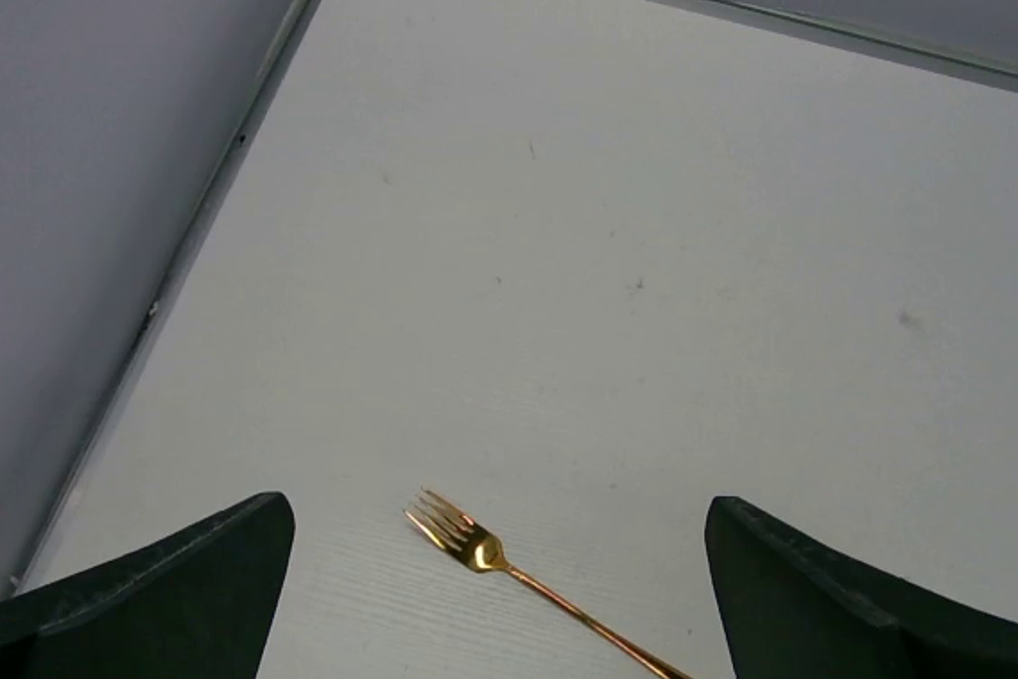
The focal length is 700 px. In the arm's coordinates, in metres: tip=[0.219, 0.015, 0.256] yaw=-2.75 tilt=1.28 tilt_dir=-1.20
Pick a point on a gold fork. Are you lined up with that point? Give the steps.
Gold fork: pixel (551, 597)
Spot straight below the gripper: (470, 638)
Offset right in the picture ≈ 0.044 m
Offset up in the picture ≈ 0.022 m
Picture right, in the arm's axes = (cos(yaw), sin(yaw)) = (cos(-2.75), sin(-2.75)) = (-0.924, -0.382)
Picture up, in the arm's axes = (-sin(yaw), cos(yaw)) = (0.382, -0.924)
Move = offset right × picture right + offset up × picture up = 0.044 × (-0.924, -0.382) + 0.022 × (0.382, -0.924) = (-0.032, -0.037) m
Goal = tip + move = (0.219, 0.015) + (-0.032, -0.037) = (0.187, -0.022) m
Length of the move = √((-0.032)² + (-0.037)²) = 0.049 m
Lined up (within 0.02 m)? 0.049 ≥ 0.02, so no
